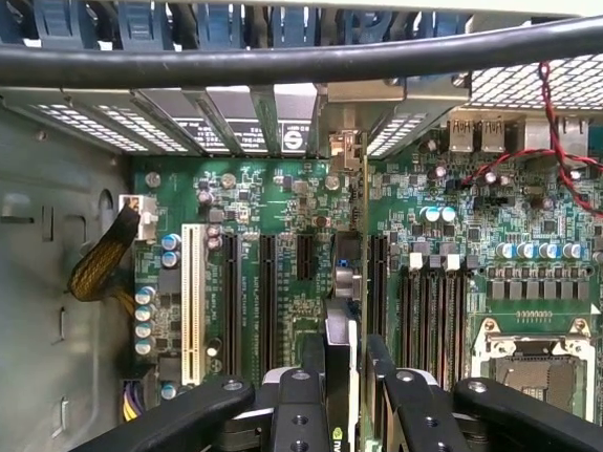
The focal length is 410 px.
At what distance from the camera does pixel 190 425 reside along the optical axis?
9.1 cm

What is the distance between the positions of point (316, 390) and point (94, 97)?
0.355 ft

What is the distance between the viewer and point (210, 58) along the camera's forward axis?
3.47 inches

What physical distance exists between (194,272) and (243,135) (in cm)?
8.1

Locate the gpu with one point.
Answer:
[345,281]

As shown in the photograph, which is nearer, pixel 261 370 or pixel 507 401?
pixel 507 401

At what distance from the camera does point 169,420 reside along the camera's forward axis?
3.56 inches

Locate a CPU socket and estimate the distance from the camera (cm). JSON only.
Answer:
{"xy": [533, 361], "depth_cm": 23.5}

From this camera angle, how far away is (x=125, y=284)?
0.743 feet

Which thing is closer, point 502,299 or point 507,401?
point 507,401

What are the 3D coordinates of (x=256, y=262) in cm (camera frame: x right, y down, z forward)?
(-2.5, 2.1, 23.4)

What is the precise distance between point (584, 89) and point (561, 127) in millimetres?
41

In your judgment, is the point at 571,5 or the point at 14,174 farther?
the point at 14,174

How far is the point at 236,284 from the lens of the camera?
0.757 feet

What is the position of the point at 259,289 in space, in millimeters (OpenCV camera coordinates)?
(-24, 36, 232)

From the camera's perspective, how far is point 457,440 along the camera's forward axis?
0.258 ft

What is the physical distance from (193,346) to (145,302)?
0.119 ft

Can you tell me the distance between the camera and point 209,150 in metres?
0.223

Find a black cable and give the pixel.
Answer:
(293,56)

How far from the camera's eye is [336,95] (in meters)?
0.127

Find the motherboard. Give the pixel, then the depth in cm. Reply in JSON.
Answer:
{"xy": [450, 246], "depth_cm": 23.4}
